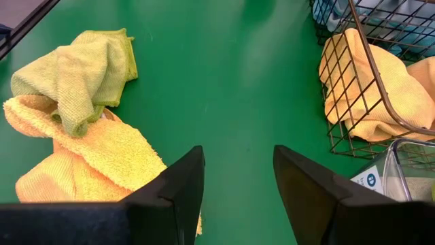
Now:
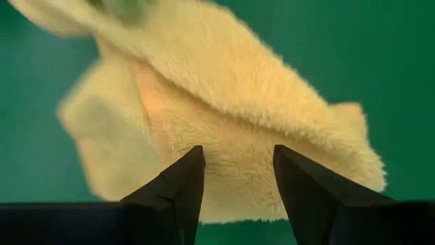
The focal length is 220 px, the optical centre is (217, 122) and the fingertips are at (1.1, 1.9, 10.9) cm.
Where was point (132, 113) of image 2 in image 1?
[65, 184]
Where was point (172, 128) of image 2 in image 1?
[88, 193]
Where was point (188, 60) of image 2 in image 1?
[106, 157]
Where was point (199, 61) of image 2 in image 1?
[112, 158]
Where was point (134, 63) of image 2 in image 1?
[74, 156]
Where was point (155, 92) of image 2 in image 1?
[83, 173]
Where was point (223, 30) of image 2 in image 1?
[131, 140]
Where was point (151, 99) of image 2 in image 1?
[79, 176]
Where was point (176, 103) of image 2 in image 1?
[94, 179]
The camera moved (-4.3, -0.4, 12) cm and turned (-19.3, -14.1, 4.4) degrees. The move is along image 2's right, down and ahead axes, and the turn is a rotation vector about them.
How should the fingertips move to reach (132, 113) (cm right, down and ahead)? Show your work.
Same point in image 1: (65, 184)
Lens distortion: small
With the camera's turn undone = (65, 184) rotated by (19.3, 14.1, -4.4) degrees = (140, 113)
Shift in x = 140 - 132 = 8 px, too small to triangulate
Estimated depth: about 13.9 cm
Right of the camera = (x - centre x) * depth / focal length = (132 - 217) * 13.9 / 220 = -5.4 cm
Down from the camera = (y - centre y) * depth / focal length = (113 - 122) * 13.9 / 220 = -0.6 cm
Offset = (right, down, depth) - fingertips = (-5.4, -0.6, 13.9) - (1.1, 1.9, 10.9) = (-6.5, -2.5, 3.0) cm
Would the fingertips close on that exact spot? no
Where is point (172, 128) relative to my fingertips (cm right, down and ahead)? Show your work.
Same point in image 1: (88, 193)
Lens distortion: small, but the point shifts too little to triangulate reliably
Estimated depth: about 13.4 cm
Right of the camera = (x - centre x) * depth / focal length = (172 - 217) * 13.4 / 220 = -2.7 cm
Down from the camera = (y - centre y) * depth / focal length = (128 - 122) * 13.4 / 220 = 0.4 cm
Offset = (right, down, depth) - fingertips = (-2.7, 0.4, 13.4) - (1.1, 1.9, 10.9) = (-3.8, -1.5, 2.5) cm
Would the fingertips close on that exact spot? no
